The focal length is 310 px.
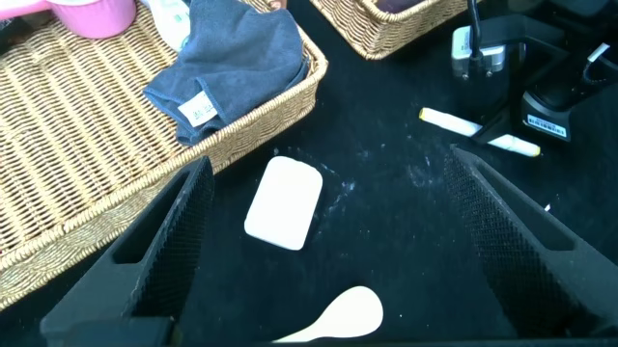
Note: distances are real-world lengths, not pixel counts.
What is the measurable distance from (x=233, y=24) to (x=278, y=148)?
133 mm

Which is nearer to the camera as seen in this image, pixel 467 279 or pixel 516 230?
pixel 516 230

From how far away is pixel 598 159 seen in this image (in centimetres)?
40.2

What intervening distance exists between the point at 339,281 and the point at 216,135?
0.590ft

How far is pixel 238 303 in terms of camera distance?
0.927 ft

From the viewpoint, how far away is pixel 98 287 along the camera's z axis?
68 millimetres

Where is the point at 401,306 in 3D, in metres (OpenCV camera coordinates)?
(0.095, 0.131, 0.300)

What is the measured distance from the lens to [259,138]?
32.7 centimetres

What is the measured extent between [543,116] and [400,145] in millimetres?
138

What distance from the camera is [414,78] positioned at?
41.2 centimetres

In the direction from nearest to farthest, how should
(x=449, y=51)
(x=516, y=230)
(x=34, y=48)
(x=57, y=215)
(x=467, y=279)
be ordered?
1. (x=516, y=230)
2. (x=57, y=215)
3. (x=467, y=279)
4. (x=34, y=48)
5. (x=449, y=51)

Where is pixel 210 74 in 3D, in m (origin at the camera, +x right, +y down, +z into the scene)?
(-0.090, -0.096, 0.305)

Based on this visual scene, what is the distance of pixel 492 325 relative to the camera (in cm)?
30.5

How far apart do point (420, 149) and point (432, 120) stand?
0.045 meters

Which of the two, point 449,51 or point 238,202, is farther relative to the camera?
point 449,51

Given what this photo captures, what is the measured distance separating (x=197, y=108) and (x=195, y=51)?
73 millimetres

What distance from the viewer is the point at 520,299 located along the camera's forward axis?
0.080 metres

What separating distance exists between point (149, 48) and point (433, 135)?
354 mm

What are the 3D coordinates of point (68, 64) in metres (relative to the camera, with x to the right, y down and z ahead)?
(-0.259, -0.120, 0.340)

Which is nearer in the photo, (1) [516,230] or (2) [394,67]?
(1) [516,230]

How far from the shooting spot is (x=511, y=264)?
0.083 meters

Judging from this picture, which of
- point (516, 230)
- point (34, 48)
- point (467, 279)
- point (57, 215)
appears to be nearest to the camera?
point (516, 230)

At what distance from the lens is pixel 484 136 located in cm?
36.4
